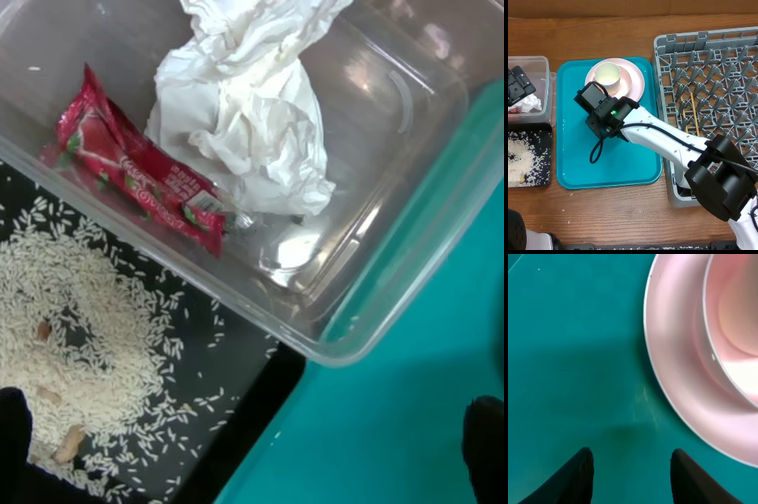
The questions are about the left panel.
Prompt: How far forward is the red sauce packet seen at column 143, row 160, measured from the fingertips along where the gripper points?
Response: That'd be 18.5 centimetres.

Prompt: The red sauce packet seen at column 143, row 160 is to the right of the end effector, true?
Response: Nope.

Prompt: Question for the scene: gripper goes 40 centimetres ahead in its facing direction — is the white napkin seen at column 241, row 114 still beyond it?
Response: Nope.

